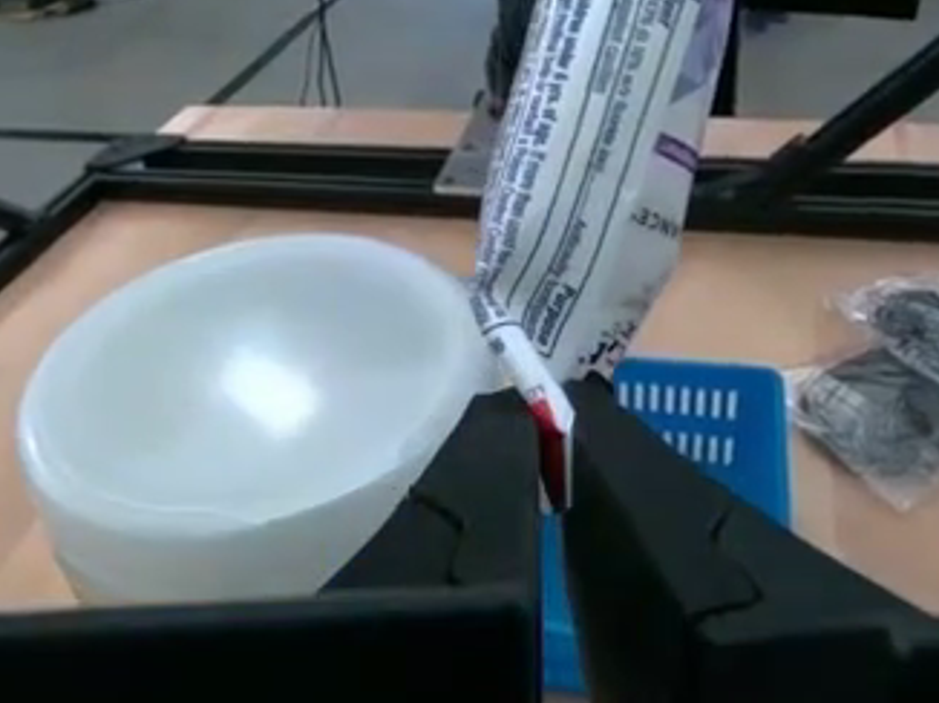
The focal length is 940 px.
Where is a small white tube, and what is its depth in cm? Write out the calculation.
Pixel: (603, 99)
Endpoints: (518, 84), (703, 127)
Apparent size = √((703 - 518)² + (127 - 84)²) = 190 px
True size ≈ 2.2 cm
Distance from the camera = focal length · true size / apparent size = 940 · 2.2 / 190 = 10.9 cm
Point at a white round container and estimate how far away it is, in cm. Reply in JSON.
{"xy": [252, 416], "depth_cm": 19.2}
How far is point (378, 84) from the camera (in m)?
3.01
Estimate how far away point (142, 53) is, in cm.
359.3
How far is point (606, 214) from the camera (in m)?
0.11
